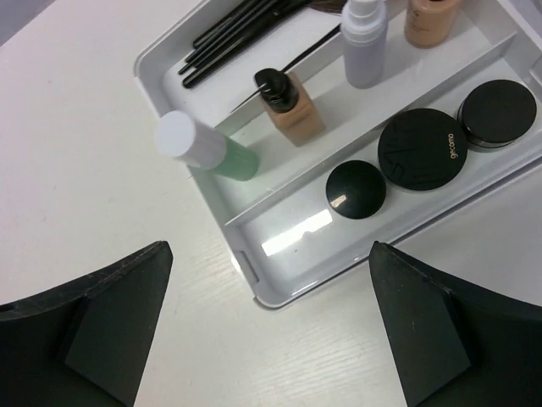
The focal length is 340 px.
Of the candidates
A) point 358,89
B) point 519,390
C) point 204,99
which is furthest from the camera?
point 204,99

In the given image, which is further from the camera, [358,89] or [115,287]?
[358,89]

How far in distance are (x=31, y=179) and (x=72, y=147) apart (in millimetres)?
71

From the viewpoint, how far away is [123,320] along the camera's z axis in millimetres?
104

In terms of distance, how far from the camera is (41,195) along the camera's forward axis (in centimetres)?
39.5

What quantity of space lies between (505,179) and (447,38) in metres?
0.126

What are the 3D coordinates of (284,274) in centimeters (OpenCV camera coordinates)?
(1.4, 6.4, 29.7)

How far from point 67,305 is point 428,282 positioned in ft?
0.307

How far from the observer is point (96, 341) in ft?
0.289

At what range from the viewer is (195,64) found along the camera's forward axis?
1.087 feet

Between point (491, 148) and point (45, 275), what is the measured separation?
0.464 m

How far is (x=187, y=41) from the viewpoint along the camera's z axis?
12.83 inches

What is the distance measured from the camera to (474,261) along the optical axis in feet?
0.837

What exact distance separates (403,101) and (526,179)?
10.9 cm

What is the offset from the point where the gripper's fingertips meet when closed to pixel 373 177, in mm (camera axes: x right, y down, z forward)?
(78, -39, 100)

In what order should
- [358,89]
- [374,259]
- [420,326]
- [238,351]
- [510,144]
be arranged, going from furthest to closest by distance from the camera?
[238,351] → [358,89] → [510,144] → [374,259] → [420,326]

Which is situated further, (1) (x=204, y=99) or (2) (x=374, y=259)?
(1) (x=204, y=99)

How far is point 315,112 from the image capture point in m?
0.247

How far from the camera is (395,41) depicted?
28.0 cm

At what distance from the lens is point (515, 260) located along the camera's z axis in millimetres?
247

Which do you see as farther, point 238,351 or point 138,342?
point 238,351

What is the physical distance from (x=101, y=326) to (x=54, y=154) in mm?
378

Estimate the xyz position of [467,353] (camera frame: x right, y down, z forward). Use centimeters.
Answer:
(4.4, 3.4, 7.3)

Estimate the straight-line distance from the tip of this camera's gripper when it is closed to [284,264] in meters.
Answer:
0.153

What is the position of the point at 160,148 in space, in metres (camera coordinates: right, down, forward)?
(-0.067, -0.033, 0.208)

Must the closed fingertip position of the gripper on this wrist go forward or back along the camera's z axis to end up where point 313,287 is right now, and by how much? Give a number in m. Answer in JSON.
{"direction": "forward", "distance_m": 0.110}

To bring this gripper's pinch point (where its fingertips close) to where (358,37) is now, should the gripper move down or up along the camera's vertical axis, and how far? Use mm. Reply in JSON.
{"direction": "up", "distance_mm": 126}
